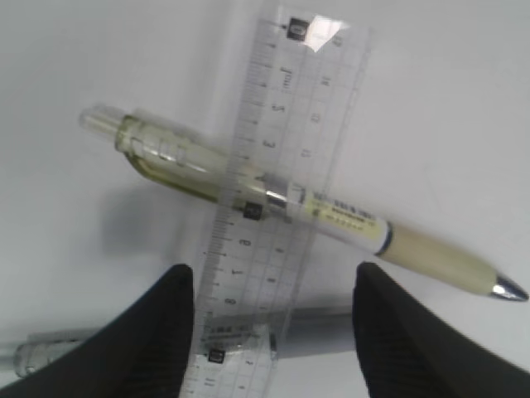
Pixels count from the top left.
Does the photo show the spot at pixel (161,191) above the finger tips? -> Yes
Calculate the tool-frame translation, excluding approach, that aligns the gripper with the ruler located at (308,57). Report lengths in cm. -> Right: 1.0 cm; up: 6.5 cm
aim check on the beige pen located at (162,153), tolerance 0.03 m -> No
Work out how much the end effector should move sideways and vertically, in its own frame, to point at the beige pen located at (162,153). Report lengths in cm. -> Left: 3.3 cm; up: 3.8 cm
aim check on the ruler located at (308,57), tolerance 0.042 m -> No
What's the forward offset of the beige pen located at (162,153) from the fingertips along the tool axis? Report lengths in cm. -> 1.4 cm
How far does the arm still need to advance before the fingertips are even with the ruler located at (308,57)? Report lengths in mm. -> 19 mm
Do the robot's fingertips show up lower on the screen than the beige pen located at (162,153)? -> Yes
